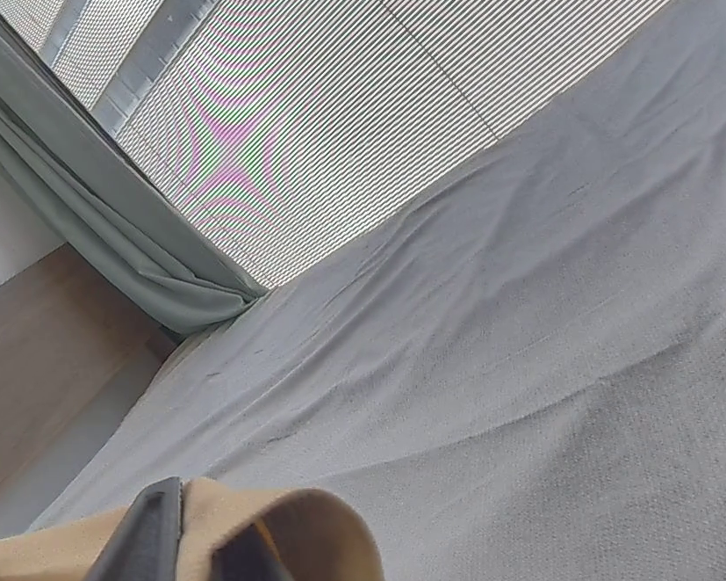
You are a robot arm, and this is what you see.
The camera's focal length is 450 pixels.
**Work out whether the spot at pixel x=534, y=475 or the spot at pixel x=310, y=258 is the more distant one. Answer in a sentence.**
Of the spot at pixel x=534, y=475 and the spot at pixel x=310, y=258, the one farther from the camera is the spot at pixel x=310, y=258.

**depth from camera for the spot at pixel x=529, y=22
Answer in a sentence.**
The spot at pixel x=529, y=22 has a depth from the camera of 34.8 in.

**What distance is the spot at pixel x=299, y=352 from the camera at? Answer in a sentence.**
The scene depth at the spot at pixel x=299, y=352 is 27.5 in.

